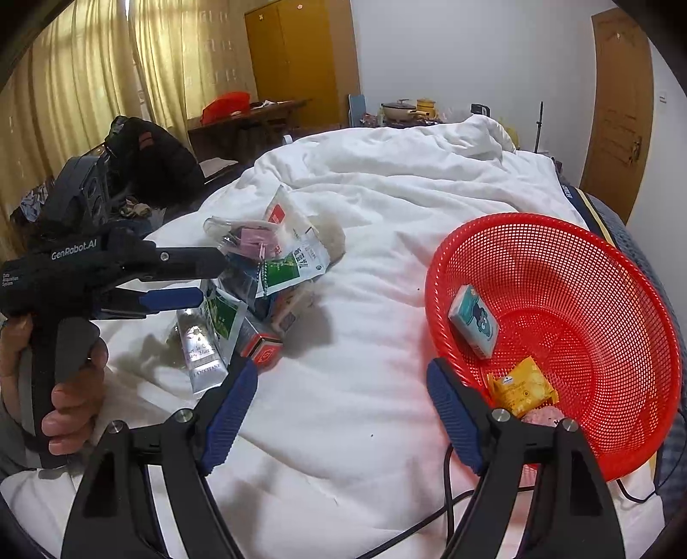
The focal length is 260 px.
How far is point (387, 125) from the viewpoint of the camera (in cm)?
188.8

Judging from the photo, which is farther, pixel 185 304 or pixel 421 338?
pixel 421 338

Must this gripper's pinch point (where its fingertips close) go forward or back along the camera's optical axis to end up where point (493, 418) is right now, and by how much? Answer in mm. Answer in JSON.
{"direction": "back", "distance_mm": 61}

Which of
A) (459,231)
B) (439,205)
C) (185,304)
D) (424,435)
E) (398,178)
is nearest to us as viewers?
(424,435)

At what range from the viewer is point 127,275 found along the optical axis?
0.339ft

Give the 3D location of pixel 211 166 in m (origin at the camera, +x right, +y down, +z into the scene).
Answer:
(-0.828, -0.775, 1.395)

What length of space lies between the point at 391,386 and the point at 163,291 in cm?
20.6

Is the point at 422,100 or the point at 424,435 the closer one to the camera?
the point at 424,435

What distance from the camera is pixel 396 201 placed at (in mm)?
407

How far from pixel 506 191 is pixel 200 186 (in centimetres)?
138.4

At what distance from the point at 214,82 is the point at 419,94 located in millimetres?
1833

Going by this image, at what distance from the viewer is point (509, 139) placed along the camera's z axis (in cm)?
66.3

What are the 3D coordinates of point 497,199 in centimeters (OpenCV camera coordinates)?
(32.7, -18.9, 46.6)

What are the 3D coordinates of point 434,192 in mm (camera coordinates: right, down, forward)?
(171, -180, 449)

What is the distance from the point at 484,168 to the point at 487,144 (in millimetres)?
150

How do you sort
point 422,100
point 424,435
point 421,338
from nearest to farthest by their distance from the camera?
point 424,435
point 421,338
point 422,100

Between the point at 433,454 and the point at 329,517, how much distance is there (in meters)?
0.081

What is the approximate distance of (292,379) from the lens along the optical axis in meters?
0.196

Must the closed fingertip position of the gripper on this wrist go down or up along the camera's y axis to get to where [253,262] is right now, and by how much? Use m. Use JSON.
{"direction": "up", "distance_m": 0.060}

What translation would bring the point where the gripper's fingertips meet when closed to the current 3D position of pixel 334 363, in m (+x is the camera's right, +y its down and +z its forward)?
(-0.008, 0.023, 0.077)

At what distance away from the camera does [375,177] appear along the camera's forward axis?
1.680ft

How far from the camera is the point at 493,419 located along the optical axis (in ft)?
0.222

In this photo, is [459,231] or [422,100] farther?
[422,100]

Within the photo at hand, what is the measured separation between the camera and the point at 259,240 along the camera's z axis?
230mm

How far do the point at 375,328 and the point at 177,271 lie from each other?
17.1cm

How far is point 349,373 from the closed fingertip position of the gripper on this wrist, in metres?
0.074

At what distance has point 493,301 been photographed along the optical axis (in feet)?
1.047
